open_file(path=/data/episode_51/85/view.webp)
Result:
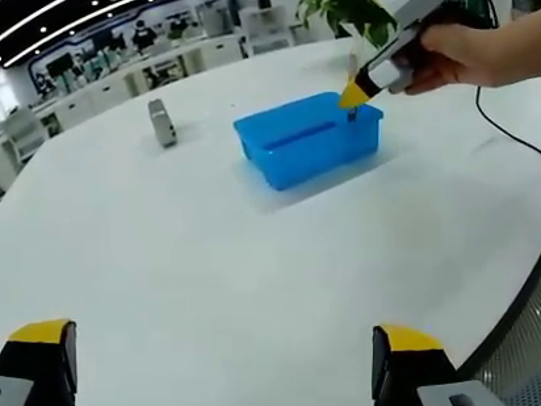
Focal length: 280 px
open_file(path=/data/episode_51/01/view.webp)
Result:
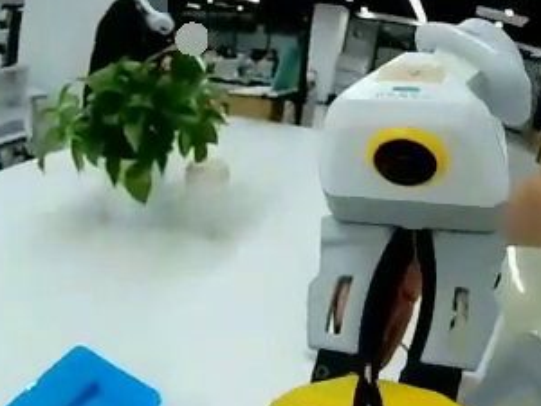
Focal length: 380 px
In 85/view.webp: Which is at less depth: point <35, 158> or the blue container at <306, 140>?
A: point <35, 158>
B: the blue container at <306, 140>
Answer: B
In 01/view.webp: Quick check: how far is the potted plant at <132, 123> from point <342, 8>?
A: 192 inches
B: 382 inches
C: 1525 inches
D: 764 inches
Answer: A
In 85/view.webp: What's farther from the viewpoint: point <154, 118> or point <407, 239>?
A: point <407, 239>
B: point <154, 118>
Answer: B
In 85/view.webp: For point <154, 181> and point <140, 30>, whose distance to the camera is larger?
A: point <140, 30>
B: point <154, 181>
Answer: A
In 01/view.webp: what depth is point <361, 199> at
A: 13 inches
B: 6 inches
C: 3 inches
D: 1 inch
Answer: B
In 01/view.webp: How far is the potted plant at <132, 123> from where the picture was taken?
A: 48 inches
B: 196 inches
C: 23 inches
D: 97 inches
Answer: C
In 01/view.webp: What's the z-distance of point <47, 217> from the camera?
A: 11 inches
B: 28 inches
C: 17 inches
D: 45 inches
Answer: B
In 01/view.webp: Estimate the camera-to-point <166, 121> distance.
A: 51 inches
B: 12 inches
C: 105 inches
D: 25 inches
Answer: D
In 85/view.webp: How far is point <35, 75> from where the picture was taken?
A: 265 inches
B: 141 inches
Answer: B
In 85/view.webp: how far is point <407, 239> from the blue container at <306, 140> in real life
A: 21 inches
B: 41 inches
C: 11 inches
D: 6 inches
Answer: D
